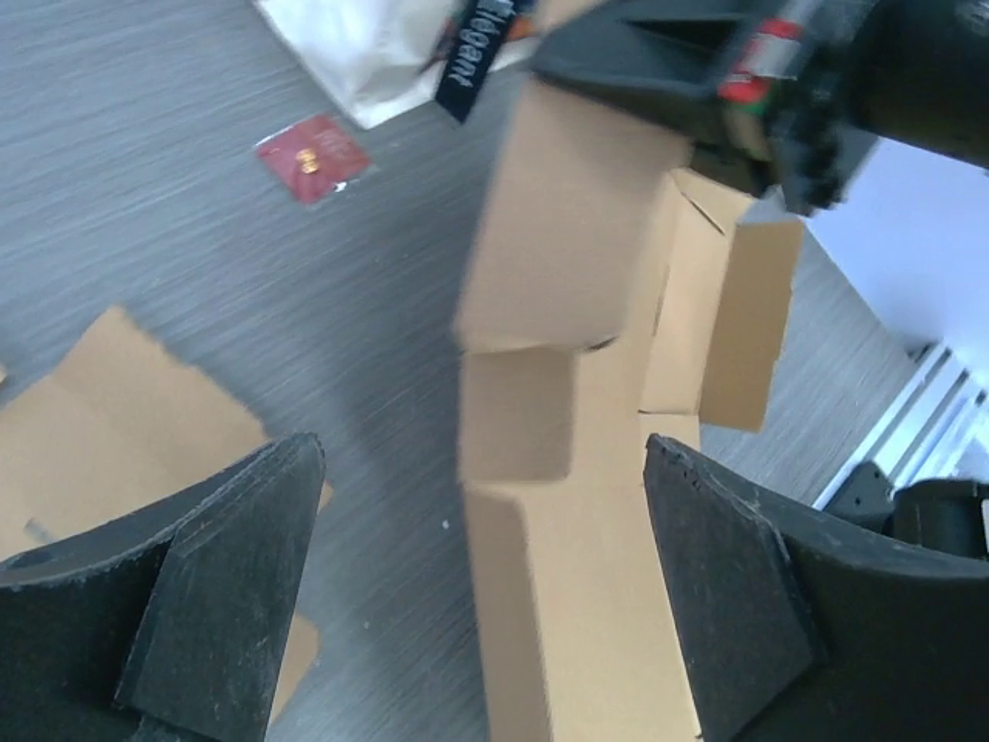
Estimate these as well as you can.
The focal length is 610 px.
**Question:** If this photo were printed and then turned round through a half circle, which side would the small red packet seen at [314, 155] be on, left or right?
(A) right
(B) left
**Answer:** A

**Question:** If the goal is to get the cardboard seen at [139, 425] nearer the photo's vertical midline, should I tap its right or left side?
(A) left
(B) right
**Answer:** A

